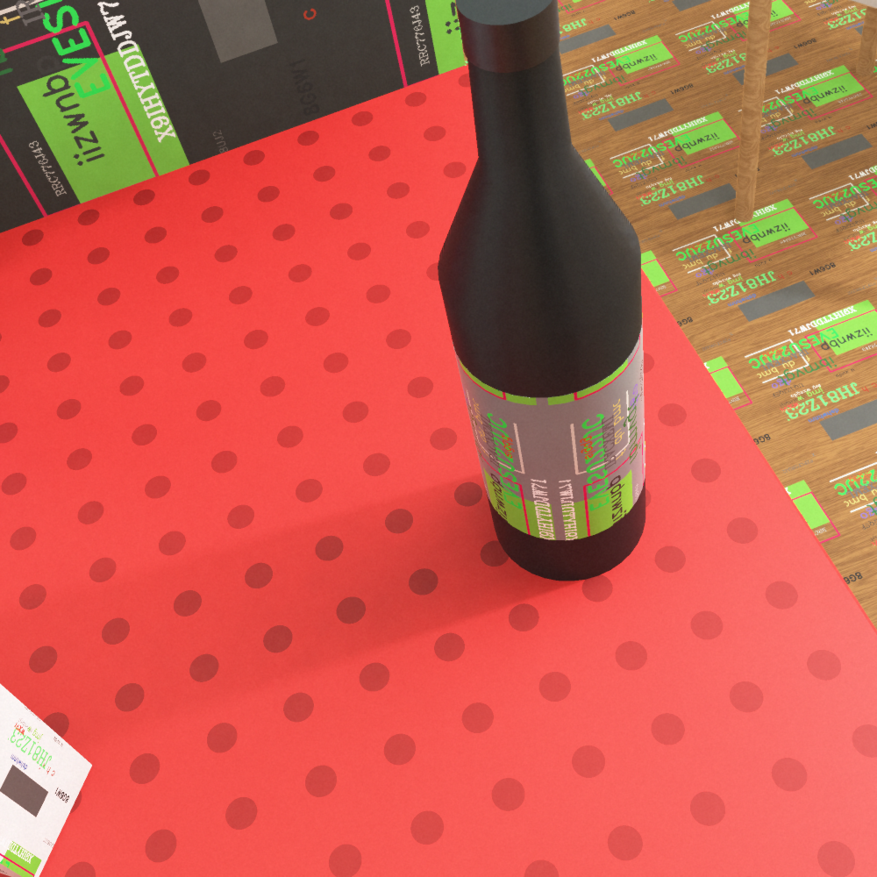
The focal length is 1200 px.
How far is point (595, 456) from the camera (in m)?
0.494
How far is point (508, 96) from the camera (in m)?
0.368
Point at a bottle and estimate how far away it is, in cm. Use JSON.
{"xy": [545, 310], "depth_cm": 42.0}
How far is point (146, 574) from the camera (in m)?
0.616
